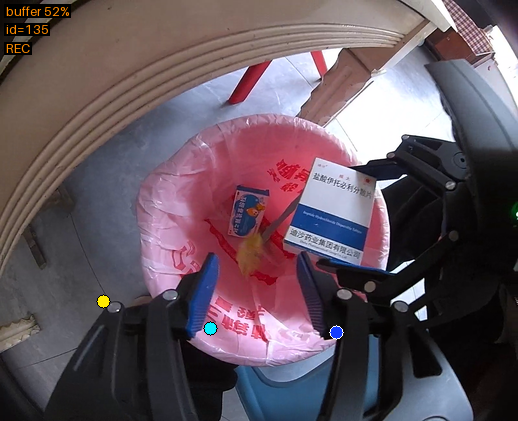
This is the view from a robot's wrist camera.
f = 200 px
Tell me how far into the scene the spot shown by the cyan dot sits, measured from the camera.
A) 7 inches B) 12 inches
A
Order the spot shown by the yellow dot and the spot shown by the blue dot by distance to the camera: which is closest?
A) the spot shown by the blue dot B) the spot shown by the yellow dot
A
